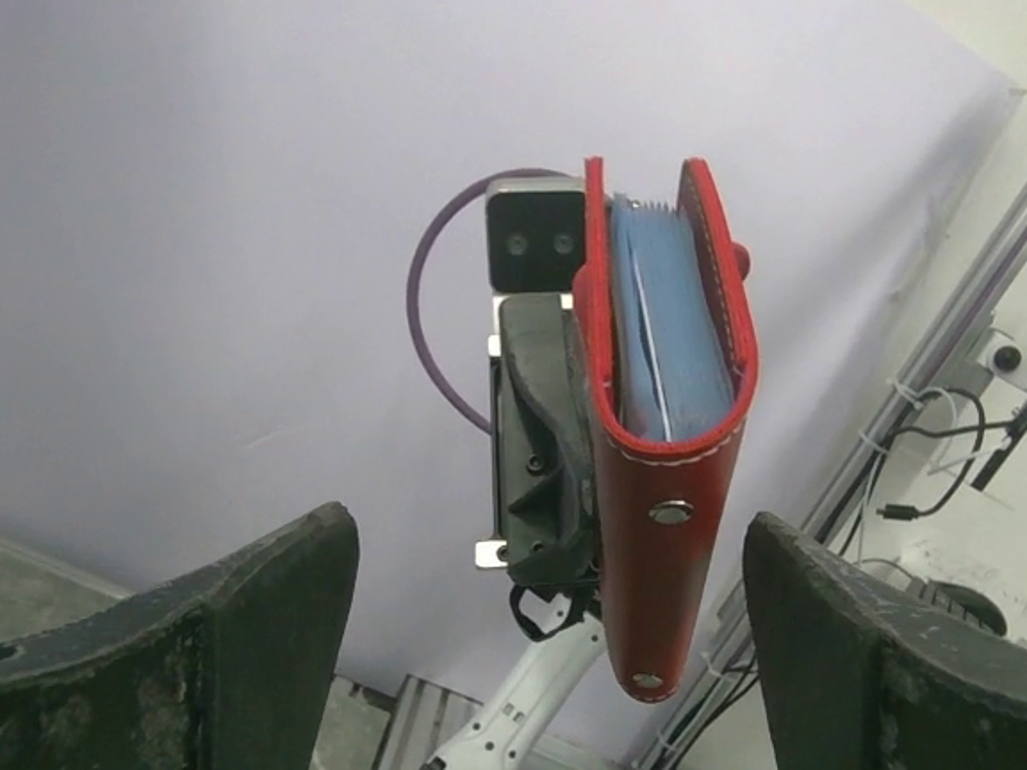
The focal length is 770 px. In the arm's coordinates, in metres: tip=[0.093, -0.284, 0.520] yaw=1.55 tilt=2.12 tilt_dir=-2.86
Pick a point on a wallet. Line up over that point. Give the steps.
Wallet: pixel (657, 289)
Where the gripper would land: (547, 522)
Offset right in the picture ≈ -0.002 m
Offset up in the picture ≈ 0.002 m
Picture right, in the arm's axes = (cos(yaw), sin(yaw)) = (cos(1.55), sin(1.55)) = (0.021, 1.000)
Picture up, in the arm's axes = (-sin(yaw), cos(yaw)) = (-1.000, 0.021)
Move = offset right * picture right + offset up * picture up = -0.002 * (0.021, 1.000) + 0.002 * (-1.000, 0.021) = (-0.002, -0.002) m
Goal = tip + move = (0.093, -0.284) + (-0.002, -0.002) = (0.091, -0.286) m
Length of the move = sqrt((-0.002)^2 + (-0.002)^2) = 0.003 m
Lined up before the move (within 0.02 m)? 0.003 < 0.02, so yes
